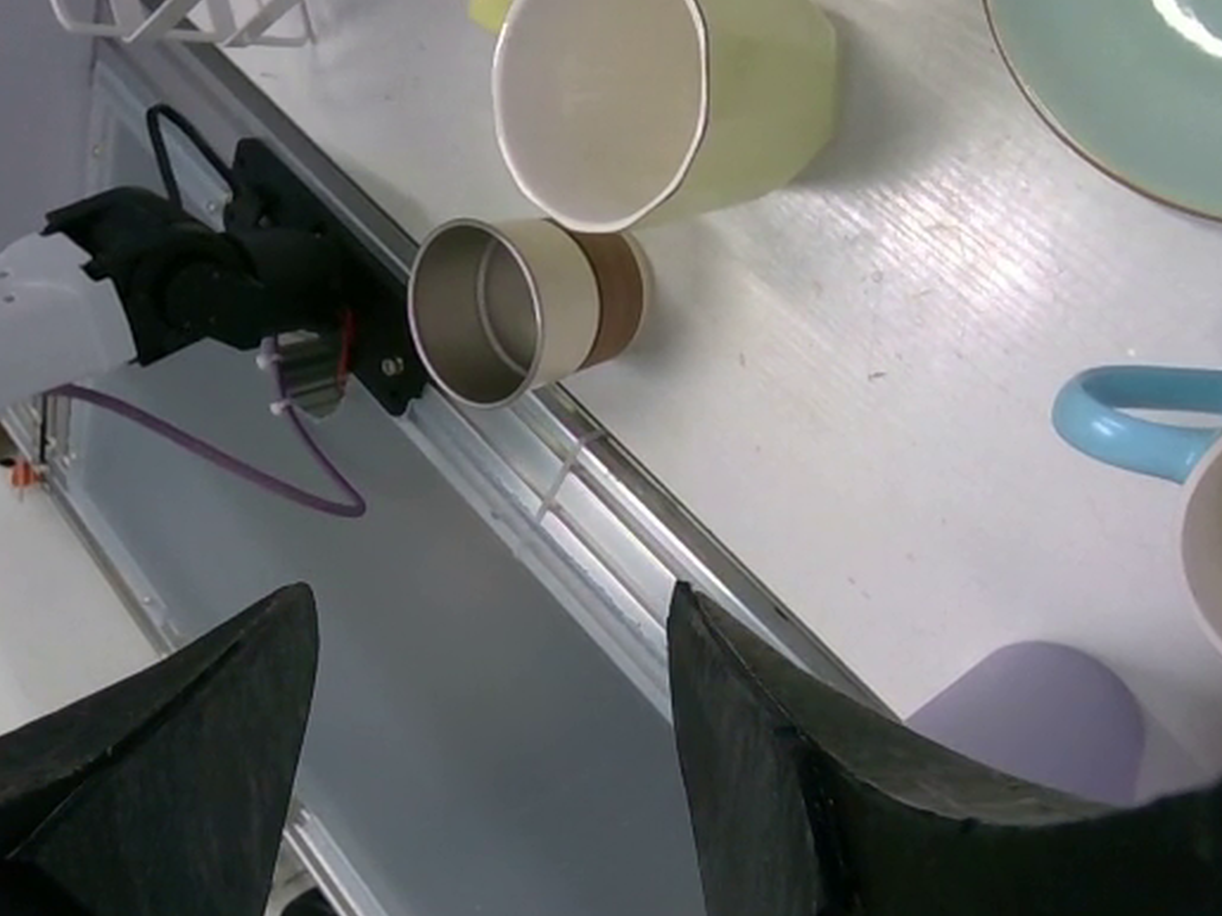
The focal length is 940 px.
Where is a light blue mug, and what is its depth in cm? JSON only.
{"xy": [1211, 459], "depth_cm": 20.7}
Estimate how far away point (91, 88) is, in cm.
70.3
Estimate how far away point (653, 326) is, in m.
0.424
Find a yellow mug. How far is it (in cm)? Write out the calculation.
Pixel: (663, 79)
Edges: (493, 107), (834, 32)
Size in the image = sqrt((834 - 493)^2 + (107 - 32)^2) = 349 px
Physical size: about 11.9 cm
Distance = focal length * physical size / size in the image = 940 * 11.9 / 349 = 32.1 cm
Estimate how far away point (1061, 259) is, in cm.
30.5
